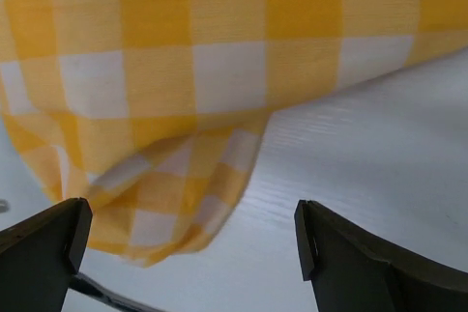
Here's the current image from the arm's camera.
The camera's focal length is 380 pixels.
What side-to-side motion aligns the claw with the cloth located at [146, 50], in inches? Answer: 0.7 in left
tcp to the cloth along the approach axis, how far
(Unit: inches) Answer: About 1.6 in
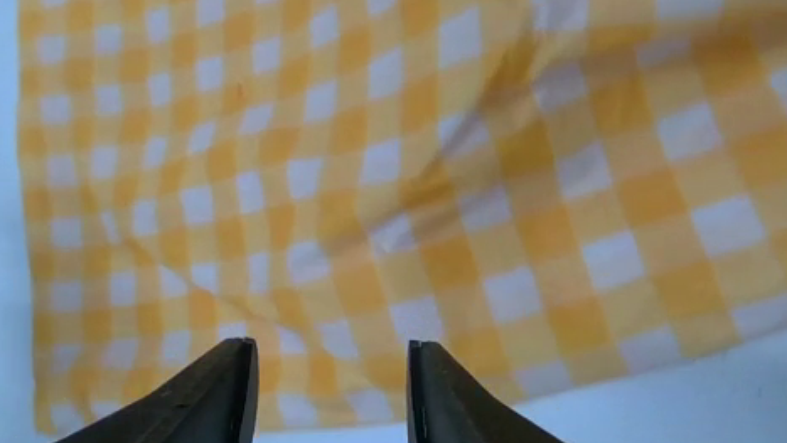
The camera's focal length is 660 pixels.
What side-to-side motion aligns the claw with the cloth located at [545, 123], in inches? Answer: 4.2 in right
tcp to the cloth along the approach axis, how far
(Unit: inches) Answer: About 8.3 in
